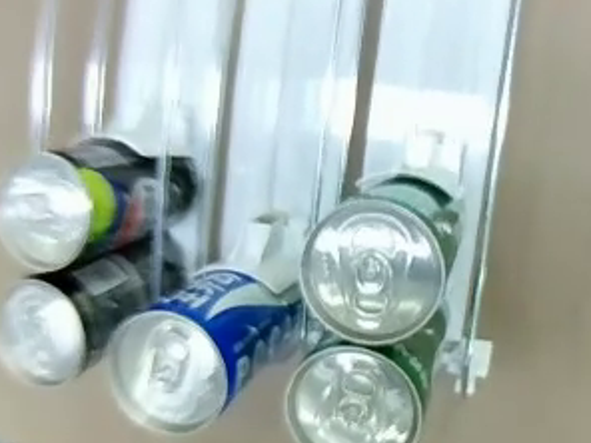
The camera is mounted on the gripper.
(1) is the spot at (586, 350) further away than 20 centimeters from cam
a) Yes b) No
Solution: a) Yes
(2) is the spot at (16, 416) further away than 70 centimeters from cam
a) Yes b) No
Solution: b) No
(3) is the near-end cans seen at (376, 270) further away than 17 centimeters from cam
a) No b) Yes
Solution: b) Yes
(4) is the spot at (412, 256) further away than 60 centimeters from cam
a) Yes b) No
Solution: b) No
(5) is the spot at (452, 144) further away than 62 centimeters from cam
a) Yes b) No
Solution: b) No
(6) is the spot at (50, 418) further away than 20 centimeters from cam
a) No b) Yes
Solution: b) Yes
